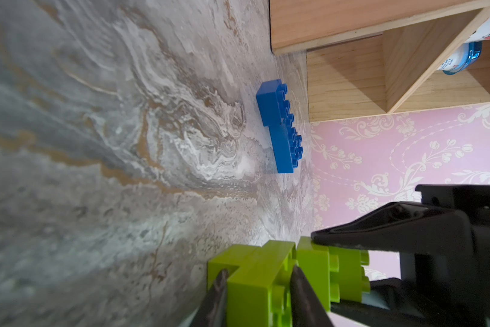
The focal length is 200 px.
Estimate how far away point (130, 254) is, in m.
0.07
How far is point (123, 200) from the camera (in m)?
0.07
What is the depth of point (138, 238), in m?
0.07
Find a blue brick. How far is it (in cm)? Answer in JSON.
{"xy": [277, 118], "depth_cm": 19.7}
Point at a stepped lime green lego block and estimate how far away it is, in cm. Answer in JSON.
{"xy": [259, 322], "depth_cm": 7.9}
